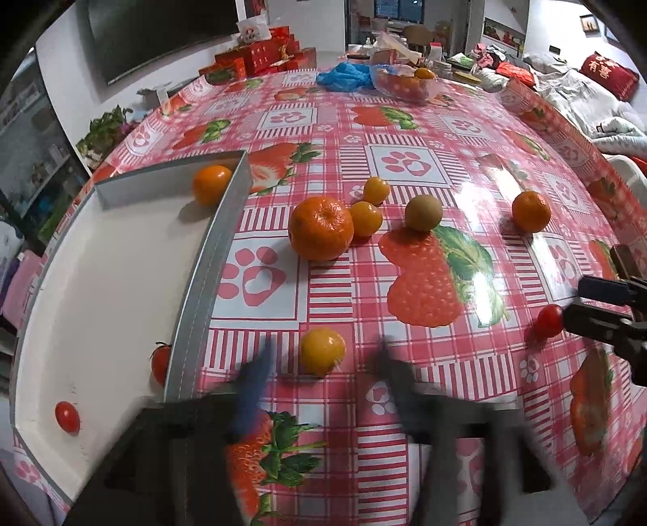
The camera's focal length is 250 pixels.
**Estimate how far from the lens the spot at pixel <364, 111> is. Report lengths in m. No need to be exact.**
Around 0.29m.

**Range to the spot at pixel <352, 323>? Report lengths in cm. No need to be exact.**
14cm.

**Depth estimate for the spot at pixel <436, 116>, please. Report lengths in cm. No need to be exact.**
Close to 29cm.

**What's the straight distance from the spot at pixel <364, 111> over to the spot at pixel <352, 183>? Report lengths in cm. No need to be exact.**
I get 18cm.

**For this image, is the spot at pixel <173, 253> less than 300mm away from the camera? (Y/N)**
Y.

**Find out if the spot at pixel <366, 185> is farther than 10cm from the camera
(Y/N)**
Y.

